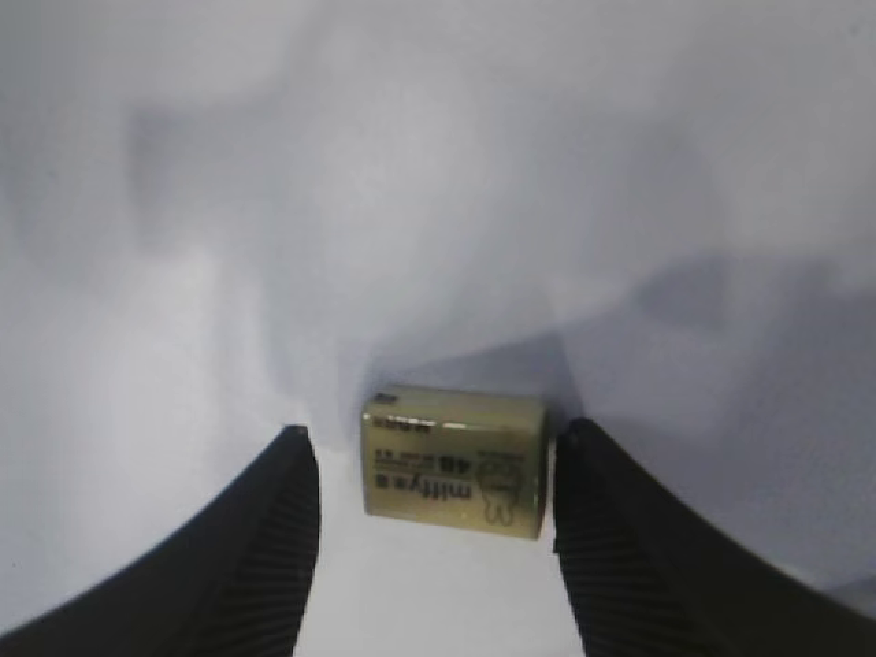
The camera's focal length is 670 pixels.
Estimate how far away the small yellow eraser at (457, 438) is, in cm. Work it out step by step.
True size ≈ 2.3 cm
Endpoints: (450, 526), (461, 390)
Size in the image = √((461 − 450)² + (526 − 390)²) = 136 px
Depth = focal length × true size / size in the image = 670 × 2.3 / 136 = 11.3 cm
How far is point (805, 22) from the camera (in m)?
0.097
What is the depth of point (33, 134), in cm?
13.1
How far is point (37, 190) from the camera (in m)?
0.135
